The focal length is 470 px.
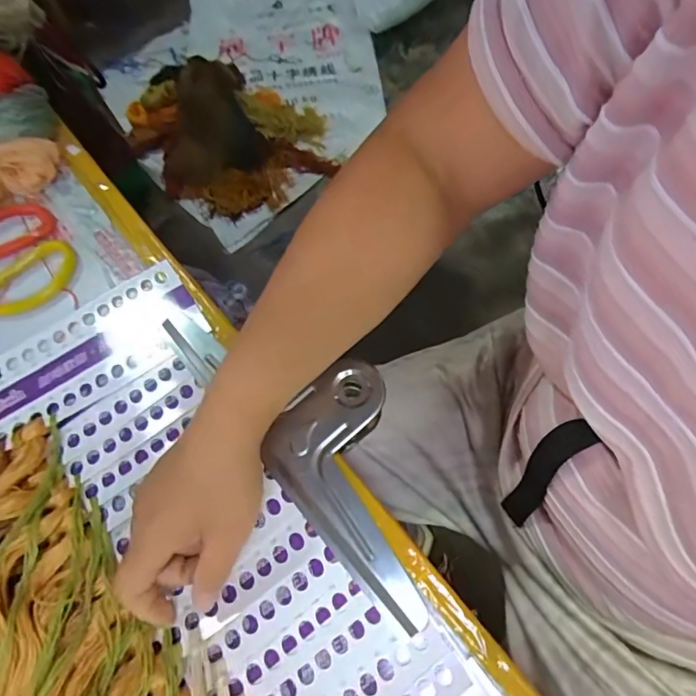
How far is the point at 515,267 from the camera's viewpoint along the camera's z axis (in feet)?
3.07

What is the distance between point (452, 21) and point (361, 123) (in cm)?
42.4

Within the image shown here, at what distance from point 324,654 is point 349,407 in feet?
0.53

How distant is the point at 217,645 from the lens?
306mm

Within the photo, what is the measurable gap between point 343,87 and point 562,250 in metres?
1.21

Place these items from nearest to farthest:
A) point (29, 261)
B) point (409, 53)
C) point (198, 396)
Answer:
1. point (198, 396)
2. point (29, 261)
3. point (409, 53)

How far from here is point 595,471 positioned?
0.30 metres

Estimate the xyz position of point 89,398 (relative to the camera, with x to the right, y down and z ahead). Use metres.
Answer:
(-0.203, 0.040, 0.376)

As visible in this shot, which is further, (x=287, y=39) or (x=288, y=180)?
(x=287, y=39)

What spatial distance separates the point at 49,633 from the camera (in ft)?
0.95

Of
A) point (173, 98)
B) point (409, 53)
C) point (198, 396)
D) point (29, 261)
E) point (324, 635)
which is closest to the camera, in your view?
point (324, 635)

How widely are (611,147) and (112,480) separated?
38.0 centimetres

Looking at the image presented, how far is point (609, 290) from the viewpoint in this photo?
0.24 m

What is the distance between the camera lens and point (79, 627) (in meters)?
0.30

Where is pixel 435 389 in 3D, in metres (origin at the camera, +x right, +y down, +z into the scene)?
(0.088, 0.042, 0.468)

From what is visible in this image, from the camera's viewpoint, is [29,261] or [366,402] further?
[29,261]

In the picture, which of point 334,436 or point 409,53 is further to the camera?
point 409,53

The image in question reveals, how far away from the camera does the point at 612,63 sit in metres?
0.20

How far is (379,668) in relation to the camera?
0.29m

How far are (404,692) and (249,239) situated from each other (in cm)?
100.5

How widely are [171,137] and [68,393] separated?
1.03 meters

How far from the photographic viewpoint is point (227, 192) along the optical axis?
1.16 meters

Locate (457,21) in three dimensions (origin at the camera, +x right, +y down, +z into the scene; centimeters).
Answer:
(31.7, -93.7, 134.9)
